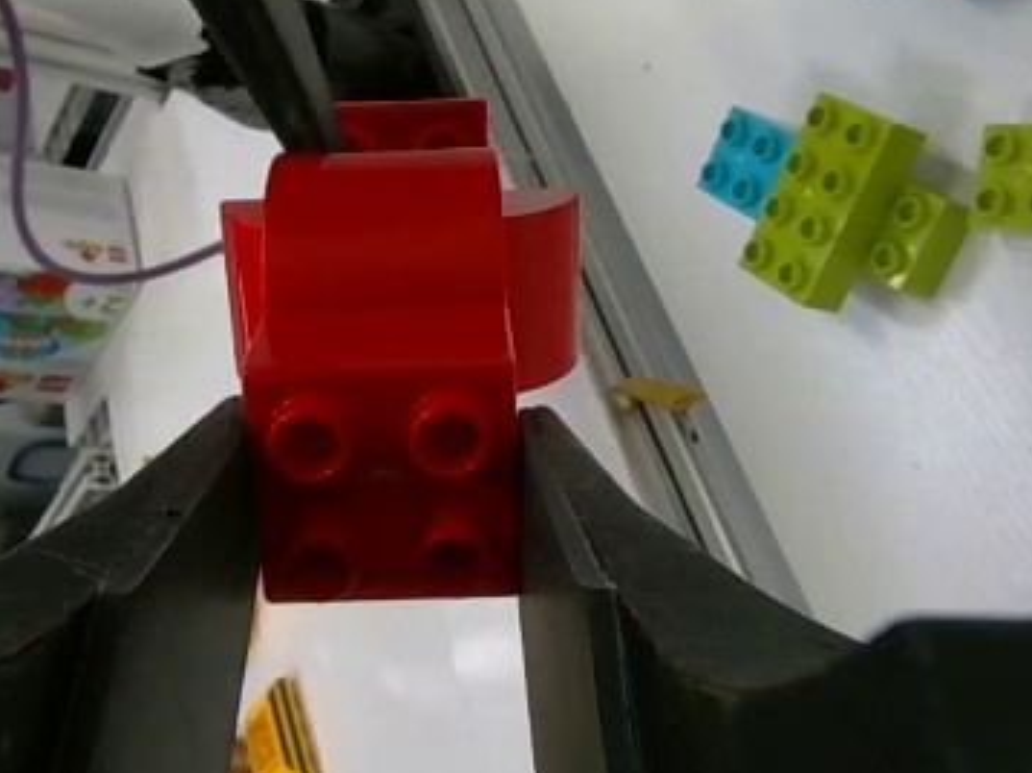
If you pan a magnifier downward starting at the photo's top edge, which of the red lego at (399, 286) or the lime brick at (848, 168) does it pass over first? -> the lime brick
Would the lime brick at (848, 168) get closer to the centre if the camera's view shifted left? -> no
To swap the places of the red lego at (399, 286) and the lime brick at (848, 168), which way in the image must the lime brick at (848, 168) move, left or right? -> left
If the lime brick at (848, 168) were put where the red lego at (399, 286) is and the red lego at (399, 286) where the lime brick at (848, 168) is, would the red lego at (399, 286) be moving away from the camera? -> yes
